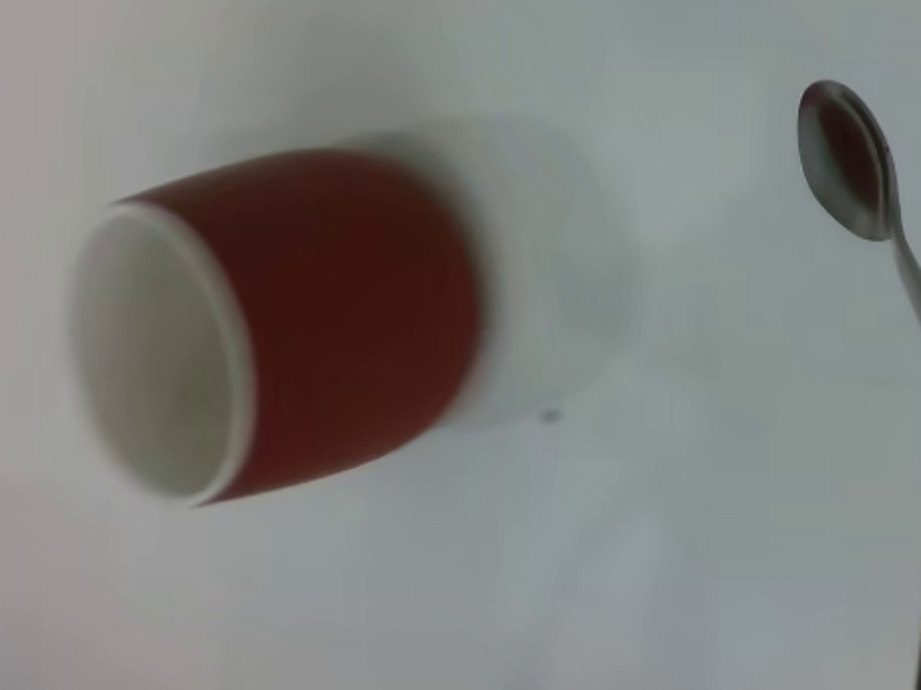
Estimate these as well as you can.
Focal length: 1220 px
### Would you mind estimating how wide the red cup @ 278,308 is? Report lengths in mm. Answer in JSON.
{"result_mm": 113}

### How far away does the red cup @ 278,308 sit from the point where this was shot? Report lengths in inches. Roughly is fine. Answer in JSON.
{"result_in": 12}

